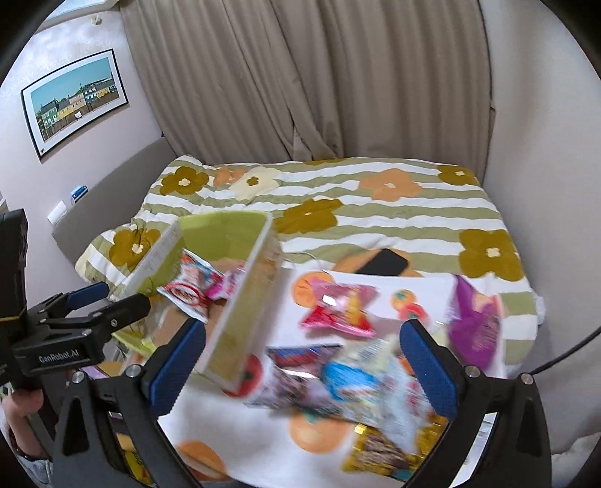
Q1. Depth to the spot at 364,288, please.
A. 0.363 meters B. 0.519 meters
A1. A.

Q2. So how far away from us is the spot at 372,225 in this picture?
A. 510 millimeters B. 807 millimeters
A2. B.

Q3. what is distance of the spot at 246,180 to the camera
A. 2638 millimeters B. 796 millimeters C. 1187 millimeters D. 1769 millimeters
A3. C.

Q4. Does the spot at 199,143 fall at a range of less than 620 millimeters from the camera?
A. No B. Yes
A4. A.

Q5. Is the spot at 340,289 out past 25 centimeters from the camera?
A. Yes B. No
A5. A.

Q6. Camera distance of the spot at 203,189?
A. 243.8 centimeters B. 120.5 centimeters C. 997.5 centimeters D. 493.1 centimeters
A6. B.

